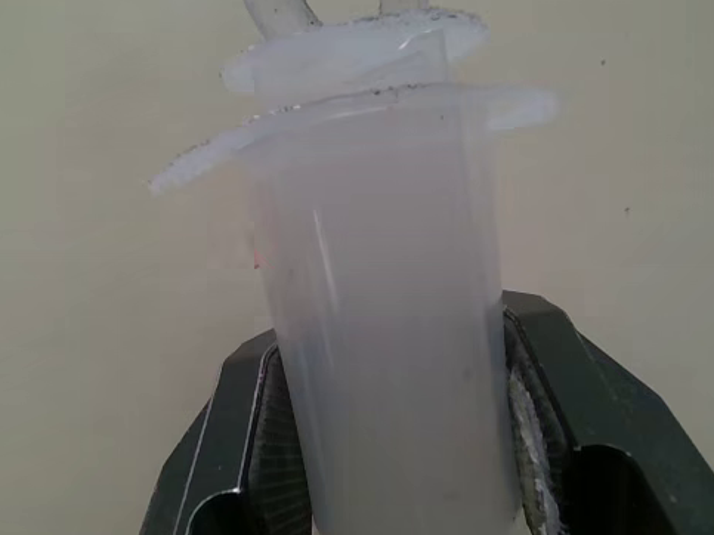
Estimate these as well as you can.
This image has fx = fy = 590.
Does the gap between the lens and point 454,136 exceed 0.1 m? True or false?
False.

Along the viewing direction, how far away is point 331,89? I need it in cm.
About 7.6 cm.

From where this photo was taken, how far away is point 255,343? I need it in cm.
About 8.5 cm.

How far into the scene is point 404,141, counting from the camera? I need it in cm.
About 7.3 cm.

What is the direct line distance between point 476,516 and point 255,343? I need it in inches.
About 1.5 in.

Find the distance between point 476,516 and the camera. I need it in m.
About 0.077 m.

